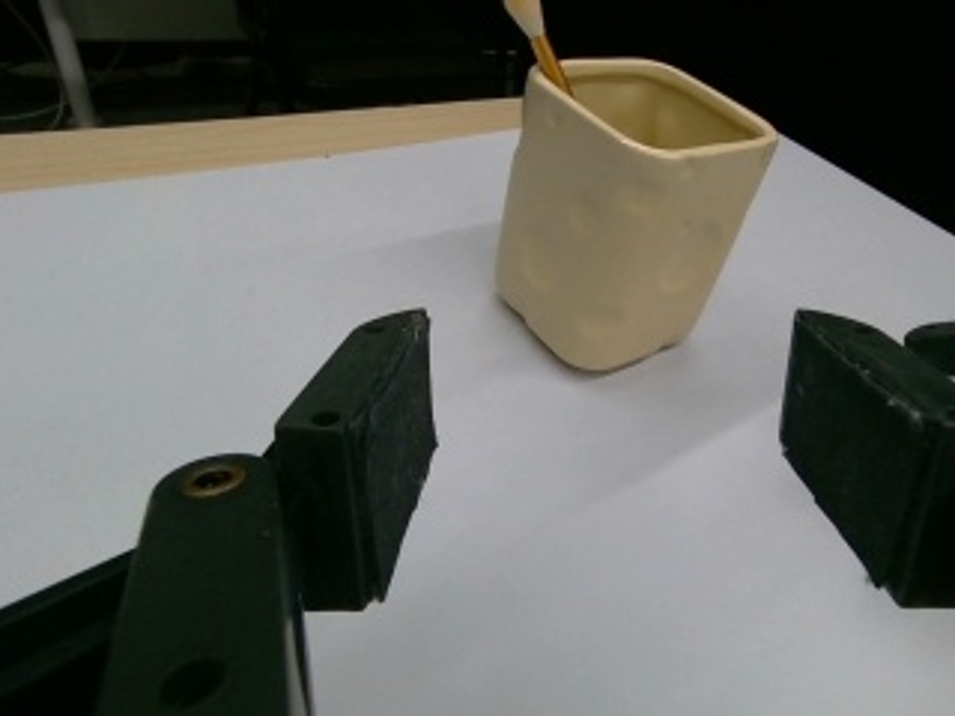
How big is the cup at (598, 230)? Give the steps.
Actual size: about 13.5 cm
Opposite edges: (548, 344), (672, 66)
Size in pixels = sqrt((672 - 548)^2 + (344 - 66)^2) = 304 px
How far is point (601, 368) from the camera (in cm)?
28.6
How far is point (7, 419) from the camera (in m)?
0.218
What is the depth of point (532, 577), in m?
0.215
